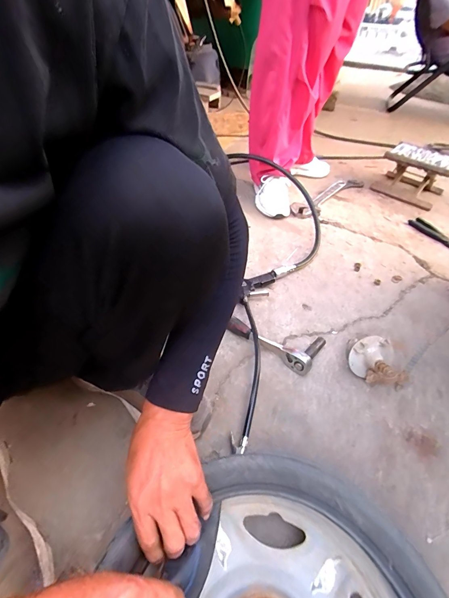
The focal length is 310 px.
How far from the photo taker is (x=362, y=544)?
0.350 meters

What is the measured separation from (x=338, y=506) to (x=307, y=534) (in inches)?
2.65

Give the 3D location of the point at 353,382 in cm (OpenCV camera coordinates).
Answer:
(24.9, 16.1, 60.0)

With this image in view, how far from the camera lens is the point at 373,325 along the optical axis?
0.723 m

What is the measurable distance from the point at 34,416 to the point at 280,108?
2.990ft

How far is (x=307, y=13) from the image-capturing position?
695mm

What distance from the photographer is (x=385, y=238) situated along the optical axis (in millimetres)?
999

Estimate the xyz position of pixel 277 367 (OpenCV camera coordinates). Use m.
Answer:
(0.105, 0.135, 0.618)

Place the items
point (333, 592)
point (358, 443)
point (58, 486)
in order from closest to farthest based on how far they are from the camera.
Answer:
point (333, 592) < point (58, 486) < point (358, 443)

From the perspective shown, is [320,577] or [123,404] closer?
[320,577]

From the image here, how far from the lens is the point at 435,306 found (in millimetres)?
784

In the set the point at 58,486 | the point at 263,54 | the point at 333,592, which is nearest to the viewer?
the point at 333,592

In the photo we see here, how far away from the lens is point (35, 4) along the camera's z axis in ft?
0.480

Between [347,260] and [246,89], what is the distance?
150.0cm

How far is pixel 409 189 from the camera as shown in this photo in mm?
1284

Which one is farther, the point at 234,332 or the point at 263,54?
the point at 263,54

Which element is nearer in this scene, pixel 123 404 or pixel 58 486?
pixel 58 486

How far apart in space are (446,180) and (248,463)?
1.426m

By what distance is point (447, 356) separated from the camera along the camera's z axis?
2.218 ft

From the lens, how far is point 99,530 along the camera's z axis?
16.34 inches

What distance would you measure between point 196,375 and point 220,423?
21.2 centimetres

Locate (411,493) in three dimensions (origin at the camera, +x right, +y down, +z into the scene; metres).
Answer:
(0.282, 0.293, 0.472)
